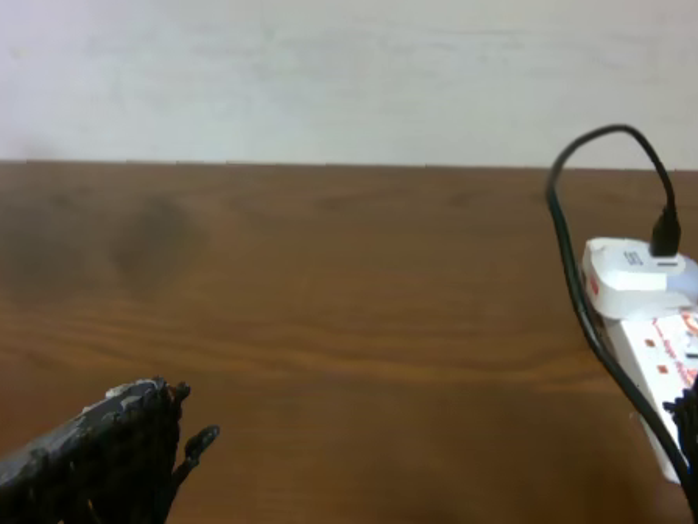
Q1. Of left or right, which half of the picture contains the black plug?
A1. Right

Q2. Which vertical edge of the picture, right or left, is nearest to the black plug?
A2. Right

